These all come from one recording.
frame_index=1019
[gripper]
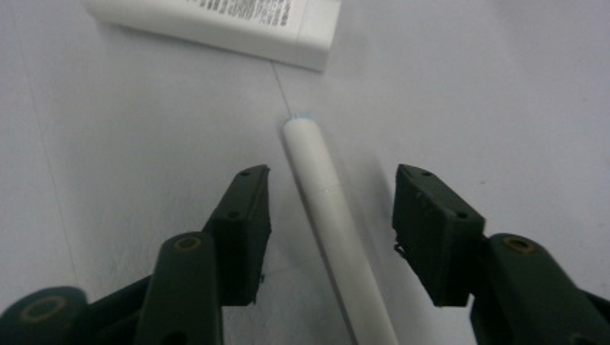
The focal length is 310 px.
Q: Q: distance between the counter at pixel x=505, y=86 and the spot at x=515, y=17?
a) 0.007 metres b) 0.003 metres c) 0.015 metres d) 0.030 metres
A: d
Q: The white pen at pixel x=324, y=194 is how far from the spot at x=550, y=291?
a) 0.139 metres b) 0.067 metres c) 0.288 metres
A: b
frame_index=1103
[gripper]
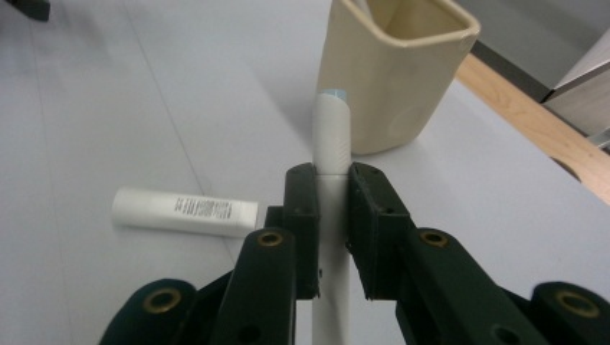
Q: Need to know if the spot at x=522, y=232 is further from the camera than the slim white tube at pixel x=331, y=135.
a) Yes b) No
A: a
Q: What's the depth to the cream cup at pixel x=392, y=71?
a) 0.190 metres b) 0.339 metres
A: a
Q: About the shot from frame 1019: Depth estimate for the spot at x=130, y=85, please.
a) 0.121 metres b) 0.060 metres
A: a
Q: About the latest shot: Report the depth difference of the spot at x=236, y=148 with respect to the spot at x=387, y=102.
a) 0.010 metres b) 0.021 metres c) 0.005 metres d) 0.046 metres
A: d
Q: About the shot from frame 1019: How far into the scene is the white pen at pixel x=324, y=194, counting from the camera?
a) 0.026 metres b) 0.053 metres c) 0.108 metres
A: c
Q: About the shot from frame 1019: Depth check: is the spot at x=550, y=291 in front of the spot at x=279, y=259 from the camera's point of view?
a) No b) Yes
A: b
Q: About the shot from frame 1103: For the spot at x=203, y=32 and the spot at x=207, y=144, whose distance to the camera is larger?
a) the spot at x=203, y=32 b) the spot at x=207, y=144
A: a
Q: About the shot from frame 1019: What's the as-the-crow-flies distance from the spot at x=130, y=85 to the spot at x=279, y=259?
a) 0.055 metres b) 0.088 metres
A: b
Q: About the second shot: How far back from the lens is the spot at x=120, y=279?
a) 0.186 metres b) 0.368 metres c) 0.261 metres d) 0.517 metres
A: a
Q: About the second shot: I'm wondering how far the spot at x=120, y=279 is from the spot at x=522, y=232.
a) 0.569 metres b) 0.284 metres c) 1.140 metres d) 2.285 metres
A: b
